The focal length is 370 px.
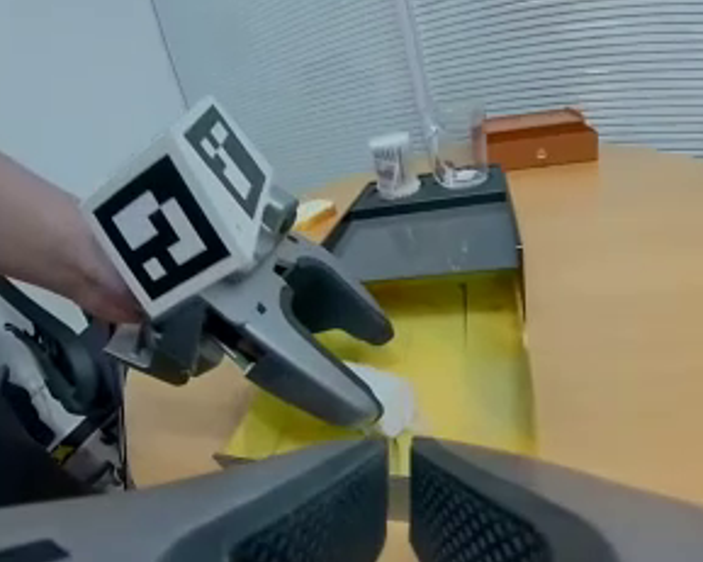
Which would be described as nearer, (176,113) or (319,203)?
(319,203)

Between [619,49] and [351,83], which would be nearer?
[619,49]

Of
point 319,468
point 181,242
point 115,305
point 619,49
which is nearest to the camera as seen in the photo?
point 319,468

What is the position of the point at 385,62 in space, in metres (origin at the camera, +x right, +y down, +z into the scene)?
(0.088, -0.658, 0.998)

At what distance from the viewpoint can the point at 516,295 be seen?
32.3cm

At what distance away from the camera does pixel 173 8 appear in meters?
1.268

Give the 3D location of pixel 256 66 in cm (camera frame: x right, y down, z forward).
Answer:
(-36.8, -78.1, 123.8)

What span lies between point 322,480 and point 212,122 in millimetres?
172

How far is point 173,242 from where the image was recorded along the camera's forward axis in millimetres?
161

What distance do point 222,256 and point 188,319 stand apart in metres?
0.044

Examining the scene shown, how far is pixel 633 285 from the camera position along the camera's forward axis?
30.0cm

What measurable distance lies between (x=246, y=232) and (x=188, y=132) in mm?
52

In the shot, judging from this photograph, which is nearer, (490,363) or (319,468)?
(319,468)

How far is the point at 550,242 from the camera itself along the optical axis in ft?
1.353

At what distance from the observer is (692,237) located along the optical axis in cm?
32.5

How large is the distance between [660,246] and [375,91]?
970 millimetres

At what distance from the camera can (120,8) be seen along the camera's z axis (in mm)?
1263

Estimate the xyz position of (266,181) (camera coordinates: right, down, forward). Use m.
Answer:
(-0.051, -0.058, 0.213)

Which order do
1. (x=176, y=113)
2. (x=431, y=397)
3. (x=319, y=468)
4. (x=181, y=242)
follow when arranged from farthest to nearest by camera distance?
(x=176, y=113), (x=431, y=397), (x=181, y=242), (x=319, y=468)

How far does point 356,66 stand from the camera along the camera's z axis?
41.61 inches

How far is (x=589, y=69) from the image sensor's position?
0.712 meters

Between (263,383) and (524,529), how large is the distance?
172 millimetres

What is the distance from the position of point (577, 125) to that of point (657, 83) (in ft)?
0.934
